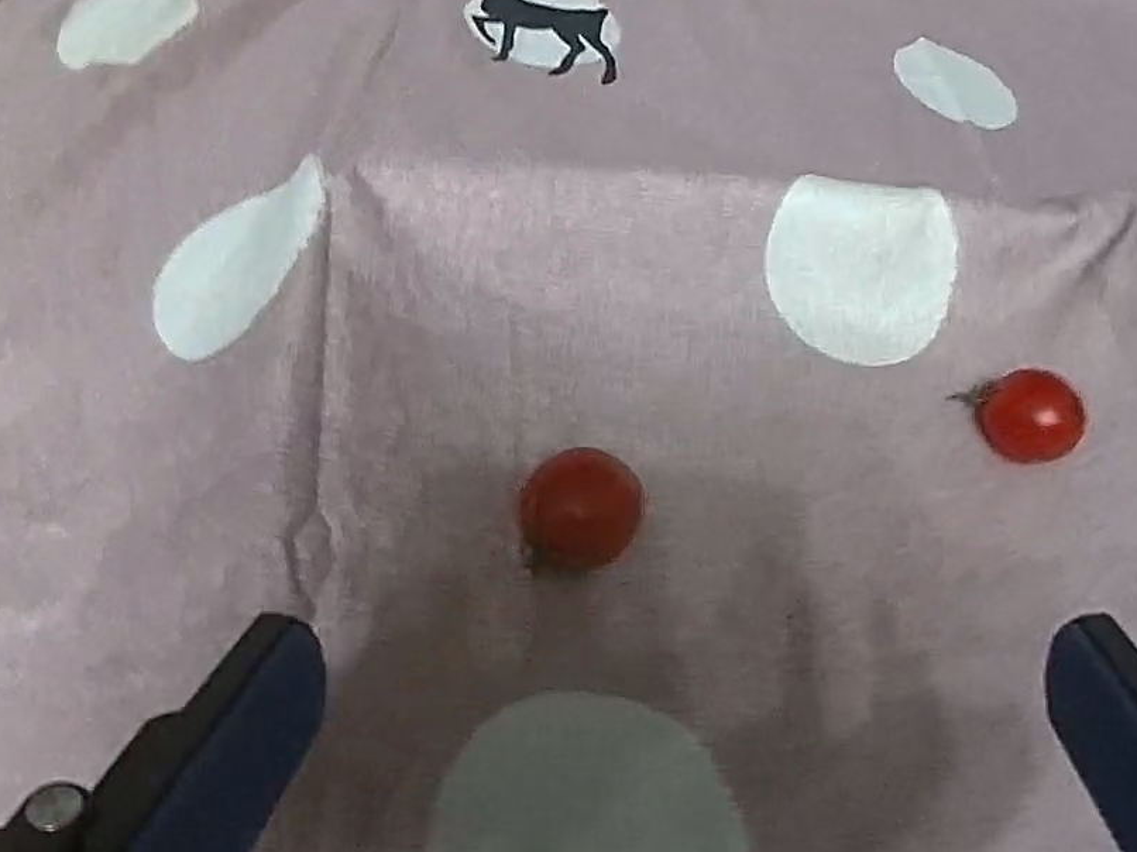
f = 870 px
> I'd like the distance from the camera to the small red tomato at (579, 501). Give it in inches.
7 in
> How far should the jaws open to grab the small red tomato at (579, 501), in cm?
3 cm
